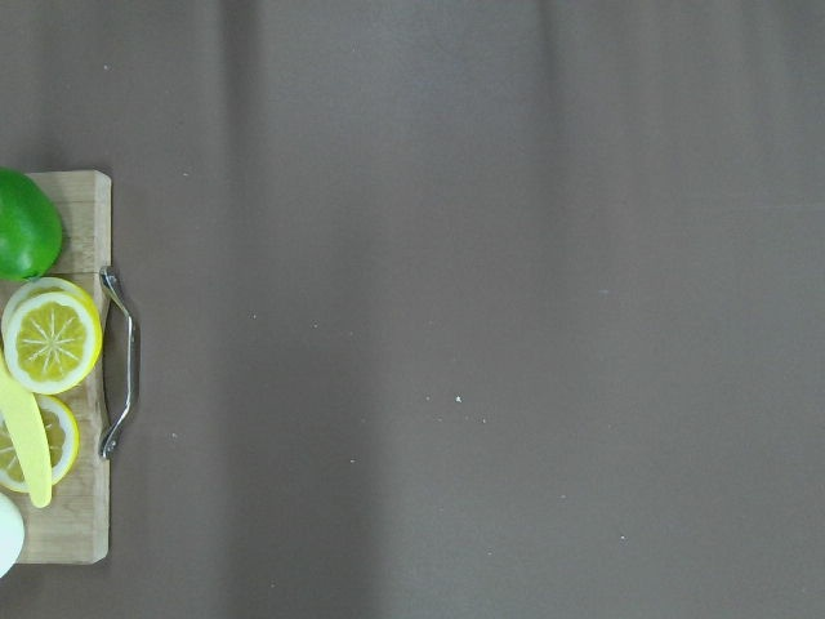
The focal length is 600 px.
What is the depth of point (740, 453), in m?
0.347
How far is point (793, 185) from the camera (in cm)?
35.6
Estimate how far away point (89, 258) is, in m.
0.366
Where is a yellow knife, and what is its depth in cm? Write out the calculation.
Location: (18, 405)
Endpoints: (9, 434), (41, 423)
Apparent size = √((41 − 9)² + (434 − 423)²) = 34 px
Physical size ≈ 2.1 cm
Depth = focal length × physical size ÷ apparent size = 600 × 2.1 ÷ 34 = 37.1 cm
